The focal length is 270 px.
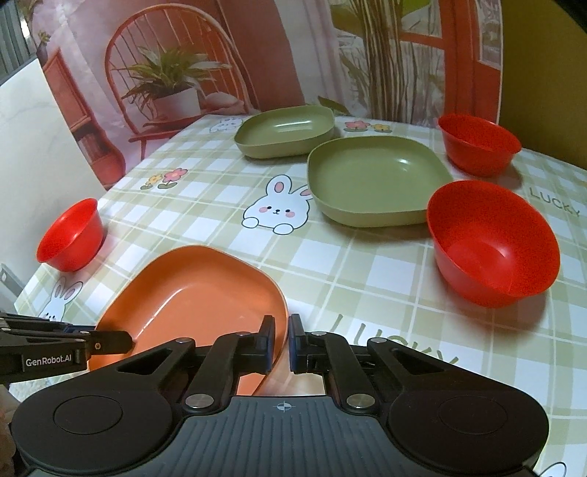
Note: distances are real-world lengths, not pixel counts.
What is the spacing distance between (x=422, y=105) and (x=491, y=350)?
442 millimetres

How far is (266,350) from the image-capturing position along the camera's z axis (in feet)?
0.31

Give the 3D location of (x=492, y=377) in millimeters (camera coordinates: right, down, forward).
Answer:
(148, 85, 134)

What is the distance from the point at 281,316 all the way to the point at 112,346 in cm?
12.1

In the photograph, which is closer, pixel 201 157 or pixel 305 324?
pixel 305 324

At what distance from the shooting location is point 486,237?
196mm

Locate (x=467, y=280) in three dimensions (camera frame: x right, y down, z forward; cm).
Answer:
(12.0, 1.5, 14.6)

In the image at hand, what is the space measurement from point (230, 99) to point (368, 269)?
0.55 meters

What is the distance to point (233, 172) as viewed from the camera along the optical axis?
363mm

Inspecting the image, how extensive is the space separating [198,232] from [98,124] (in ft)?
2.48

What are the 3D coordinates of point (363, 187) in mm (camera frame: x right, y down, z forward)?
(88, -73, 275)

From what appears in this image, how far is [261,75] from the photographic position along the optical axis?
0.49 meters

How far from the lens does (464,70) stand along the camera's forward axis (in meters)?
0.30

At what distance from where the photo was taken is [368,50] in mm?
361

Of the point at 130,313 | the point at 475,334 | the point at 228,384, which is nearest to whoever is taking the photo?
the point at 228,384

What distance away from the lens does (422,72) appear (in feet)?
1.14

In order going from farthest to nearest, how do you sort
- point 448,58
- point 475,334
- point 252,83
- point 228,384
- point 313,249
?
point 252,83 → point 448,58 → point 313,249 → point 475,334 → point 228,384

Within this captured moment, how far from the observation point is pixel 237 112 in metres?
0.59

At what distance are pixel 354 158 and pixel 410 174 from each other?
2.72 inches

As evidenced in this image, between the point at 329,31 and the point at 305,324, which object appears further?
the point at 329,31

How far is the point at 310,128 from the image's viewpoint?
0.41 metres

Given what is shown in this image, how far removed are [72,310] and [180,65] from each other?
1.859 feet

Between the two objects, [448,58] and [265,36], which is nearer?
[448,58]
